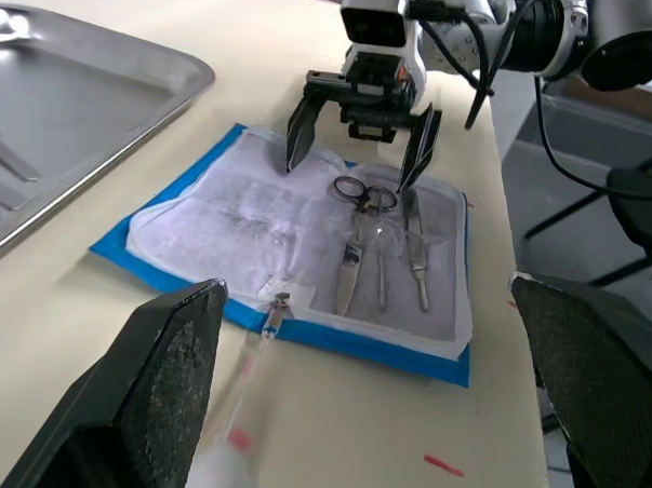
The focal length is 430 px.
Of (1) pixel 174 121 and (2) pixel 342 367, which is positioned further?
(1) pixel 174 121

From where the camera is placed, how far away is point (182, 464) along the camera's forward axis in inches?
2.90

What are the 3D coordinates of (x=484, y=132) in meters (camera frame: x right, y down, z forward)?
(0.142, -0.099, 0.378)

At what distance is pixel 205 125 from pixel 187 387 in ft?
0.843

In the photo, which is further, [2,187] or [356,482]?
[2,187]

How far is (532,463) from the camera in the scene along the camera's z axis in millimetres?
159

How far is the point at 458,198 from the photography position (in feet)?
0.938

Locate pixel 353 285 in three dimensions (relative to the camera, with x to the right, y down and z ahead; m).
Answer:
(0.013, 0.020, 0.207)

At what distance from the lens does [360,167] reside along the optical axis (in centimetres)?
29.3

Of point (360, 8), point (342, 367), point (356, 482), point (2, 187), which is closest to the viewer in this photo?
point (356, 482)

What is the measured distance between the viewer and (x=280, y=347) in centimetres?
17.6

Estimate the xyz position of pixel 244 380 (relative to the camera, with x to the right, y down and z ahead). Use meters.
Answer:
(-0.031, 0.053, 0.163)

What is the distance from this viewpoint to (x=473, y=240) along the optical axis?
0.256 m

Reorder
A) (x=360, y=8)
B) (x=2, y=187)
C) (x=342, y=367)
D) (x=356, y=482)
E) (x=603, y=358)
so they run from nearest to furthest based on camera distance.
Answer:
(x=603, y=358) < (x=356, y=482) < (x=342, y=367) < (x=2, y=187) < (x=360, y=8)

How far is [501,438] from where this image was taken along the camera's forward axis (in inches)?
6.46

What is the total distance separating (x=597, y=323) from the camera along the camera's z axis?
0.229 ft

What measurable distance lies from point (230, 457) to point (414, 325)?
9.6 cm

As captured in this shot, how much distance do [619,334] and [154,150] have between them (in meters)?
0.263

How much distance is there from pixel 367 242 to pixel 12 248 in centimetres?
16.8

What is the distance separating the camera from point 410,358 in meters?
0.182

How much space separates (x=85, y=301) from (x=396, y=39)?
9.67 inches

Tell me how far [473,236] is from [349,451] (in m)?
0.156
